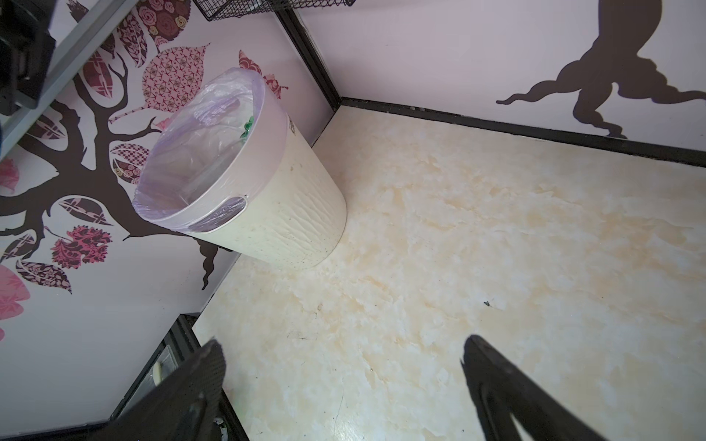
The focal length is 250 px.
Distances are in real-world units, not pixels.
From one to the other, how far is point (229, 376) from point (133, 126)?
50.9 centimetres

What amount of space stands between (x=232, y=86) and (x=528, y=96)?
1.724 feet

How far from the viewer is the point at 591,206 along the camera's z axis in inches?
14.43

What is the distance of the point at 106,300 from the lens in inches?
21.15

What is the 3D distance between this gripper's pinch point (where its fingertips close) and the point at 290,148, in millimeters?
314

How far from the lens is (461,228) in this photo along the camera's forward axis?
17.13 inches

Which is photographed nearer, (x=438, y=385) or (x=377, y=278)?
(x=438, y=385)

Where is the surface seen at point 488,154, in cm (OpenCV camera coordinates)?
(27.8, -9.8, 47.0)

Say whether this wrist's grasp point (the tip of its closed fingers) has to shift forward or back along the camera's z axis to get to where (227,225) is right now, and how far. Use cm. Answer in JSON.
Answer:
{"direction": "forward", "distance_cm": 24.9}

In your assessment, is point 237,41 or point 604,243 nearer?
point 604,243

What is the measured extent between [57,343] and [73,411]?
0.19 meters

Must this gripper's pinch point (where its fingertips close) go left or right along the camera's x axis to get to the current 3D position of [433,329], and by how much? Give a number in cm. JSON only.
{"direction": "right", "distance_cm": 14.5}

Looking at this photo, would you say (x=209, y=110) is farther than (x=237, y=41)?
No

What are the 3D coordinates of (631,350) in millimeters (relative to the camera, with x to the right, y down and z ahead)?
(341, 155, 291)

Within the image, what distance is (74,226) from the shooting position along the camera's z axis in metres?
0.46

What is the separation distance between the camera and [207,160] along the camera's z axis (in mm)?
503

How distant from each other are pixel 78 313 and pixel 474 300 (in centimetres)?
76.1

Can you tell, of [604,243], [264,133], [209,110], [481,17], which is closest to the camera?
[264,133]

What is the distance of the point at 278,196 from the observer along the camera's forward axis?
36.1 cm

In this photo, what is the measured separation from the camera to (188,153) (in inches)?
18.63

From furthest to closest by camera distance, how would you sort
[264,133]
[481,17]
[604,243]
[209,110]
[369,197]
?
[369,197] > [209,110] > [481,17] > [604,243] > [264,133]

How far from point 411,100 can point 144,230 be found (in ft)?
2.24

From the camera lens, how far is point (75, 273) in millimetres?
486

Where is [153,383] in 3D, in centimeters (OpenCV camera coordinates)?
(-45.8, 39.6, 59.8)

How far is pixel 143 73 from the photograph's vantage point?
1.515 ft

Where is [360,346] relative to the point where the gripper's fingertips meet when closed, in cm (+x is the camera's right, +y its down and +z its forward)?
(3.2, 17.2, 33.4)

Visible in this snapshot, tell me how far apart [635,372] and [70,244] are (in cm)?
87.6
